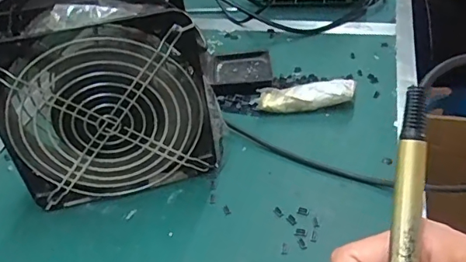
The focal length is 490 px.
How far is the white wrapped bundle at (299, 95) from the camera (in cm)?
47.9
